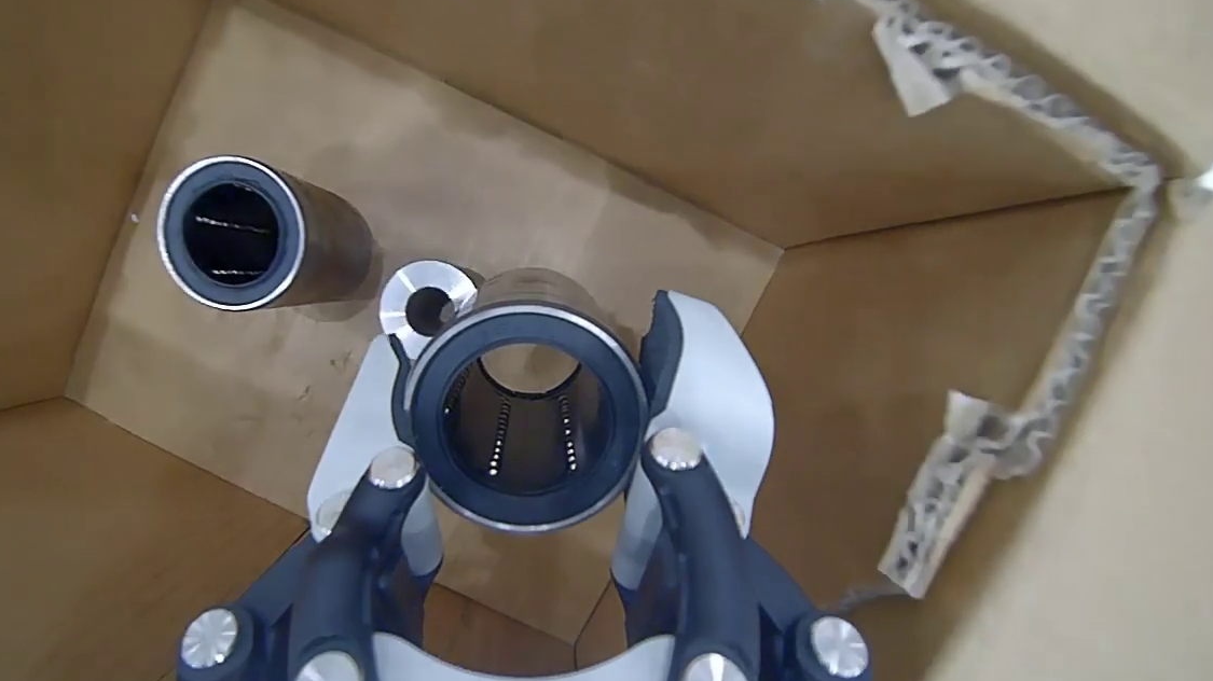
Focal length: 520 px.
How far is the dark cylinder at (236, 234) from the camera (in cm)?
18.9
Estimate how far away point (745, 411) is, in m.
0.09
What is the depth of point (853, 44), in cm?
9.0
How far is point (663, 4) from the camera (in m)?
0.11
